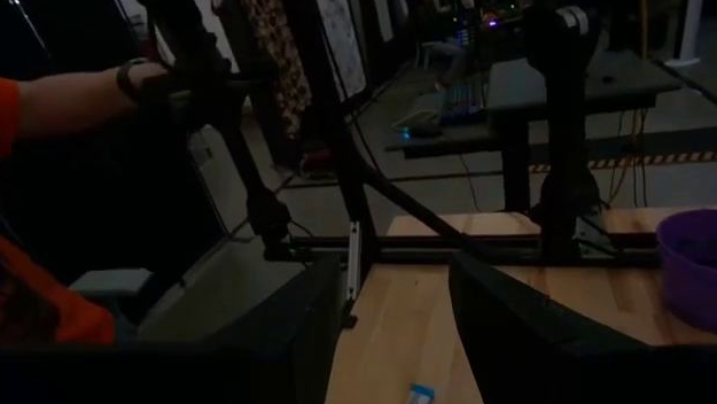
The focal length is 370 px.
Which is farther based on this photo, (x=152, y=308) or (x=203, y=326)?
(x=152, y=308)

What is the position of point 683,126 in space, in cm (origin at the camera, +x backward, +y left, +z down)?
(-268.9, -239.5, -55.5)

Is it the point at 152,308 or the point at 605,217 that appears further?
the point at 152,308

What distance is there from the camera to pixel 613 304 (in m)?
0.558

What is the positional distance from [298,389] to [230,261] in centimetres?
273.0

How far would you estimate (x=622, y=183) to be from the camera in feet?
7.393

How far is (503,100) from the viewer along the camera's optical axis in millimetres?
1075

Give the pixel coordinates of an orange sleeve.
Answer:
(4,117)

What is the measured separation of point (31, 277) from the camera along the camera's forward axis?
0.558m

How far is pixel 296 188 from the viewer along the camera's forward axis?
11.363 ft

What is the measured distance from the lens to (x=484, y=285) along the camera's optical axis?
8.2 cm

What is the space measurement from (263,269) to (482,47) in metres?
2.984

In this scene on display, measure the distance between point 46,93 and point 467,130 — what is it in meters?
1.012

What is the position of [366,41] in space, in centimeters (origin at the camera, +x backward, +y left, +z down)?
(-531.7, -11.5, -229.0)

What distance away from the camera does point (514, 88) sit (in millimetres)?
1143

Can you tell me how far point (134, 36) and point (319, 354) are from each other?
2.742 metres

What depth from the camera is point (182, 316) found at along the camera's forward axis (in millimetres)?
2190

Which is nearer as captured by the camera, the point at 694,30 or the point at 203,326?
the point at 203,326
